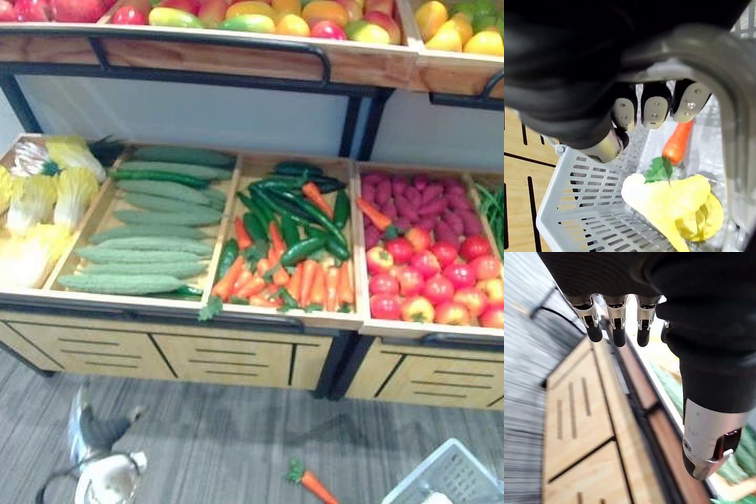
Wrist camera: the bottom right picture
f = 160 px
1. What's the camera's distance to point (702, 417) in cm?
Around 8 centimeters.
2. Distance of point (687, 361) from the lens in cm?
That's 7 centimeters.
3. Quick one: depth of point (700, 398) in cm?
Roughly 8 centimeters from the viewpoint.
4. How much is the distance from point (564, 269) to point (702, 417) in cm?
The distance is about 10 centimeters.
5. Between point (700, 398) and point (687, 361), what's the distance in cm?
It comes to 2 centimeters.
